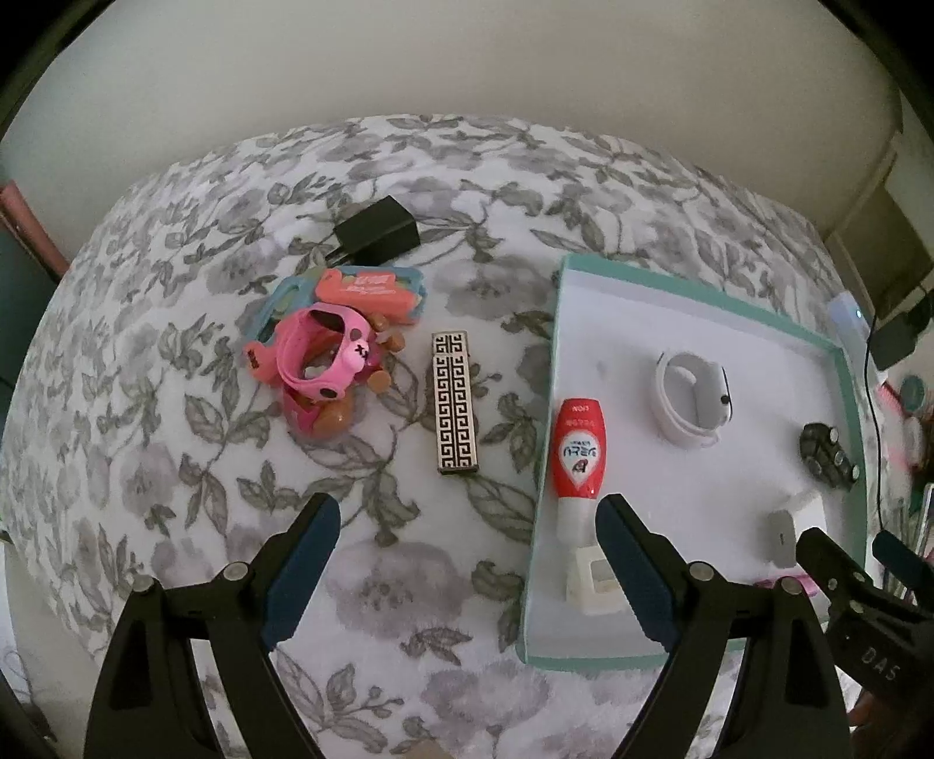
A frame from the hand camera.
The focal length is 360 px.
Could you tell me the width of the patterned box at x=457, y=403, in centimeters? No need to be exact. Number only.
2

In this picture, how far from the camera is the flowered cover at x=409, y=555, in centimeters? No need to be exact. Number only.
18

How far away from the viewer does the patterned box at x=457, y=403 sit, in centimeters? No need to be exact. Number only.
19

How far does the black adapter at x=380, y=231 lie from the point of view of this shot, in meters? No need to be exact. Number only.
0.23

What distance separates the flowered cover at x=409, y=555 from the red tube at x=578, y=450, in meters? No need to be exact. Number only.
0.10

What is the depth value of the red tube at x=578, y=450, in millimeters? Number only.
174

